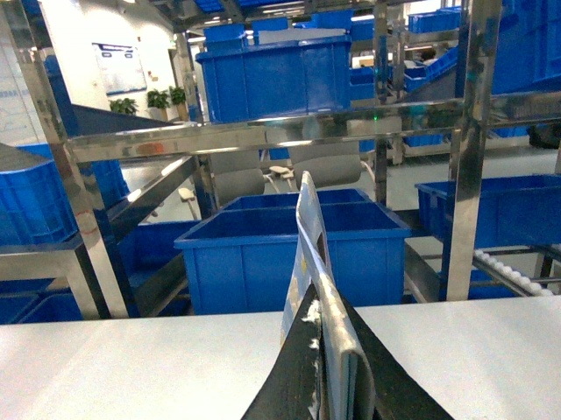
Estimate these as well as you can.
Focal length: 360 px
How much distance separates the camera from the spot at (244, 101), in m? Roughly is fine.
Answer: about 0.80 m
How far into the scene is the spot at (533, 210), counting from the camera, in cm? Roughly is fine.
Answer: about 101 cm
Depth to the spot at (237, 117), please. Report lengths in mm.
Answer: about 812 mm
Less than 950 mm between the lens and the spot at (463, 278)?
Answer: yes
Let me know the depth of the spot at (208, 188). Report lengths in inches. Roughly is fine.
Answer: about 52 in
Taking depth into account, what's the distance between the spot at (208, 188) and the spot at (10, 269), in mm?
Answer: about 722 mm
